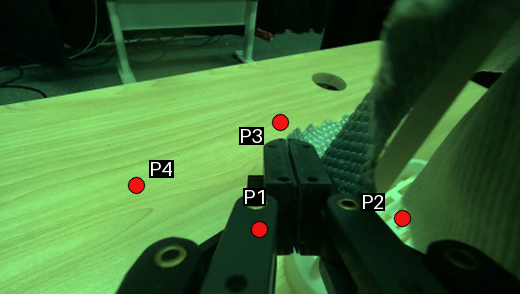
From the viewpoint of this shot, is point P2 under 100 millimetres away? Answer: No
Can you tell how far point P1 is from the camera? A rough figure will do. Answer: Estimated at 61 millimetres.
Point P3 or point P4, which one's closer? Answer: That would be point P4.
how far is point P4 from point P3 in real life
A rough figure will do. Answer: Around 154 millimetres.
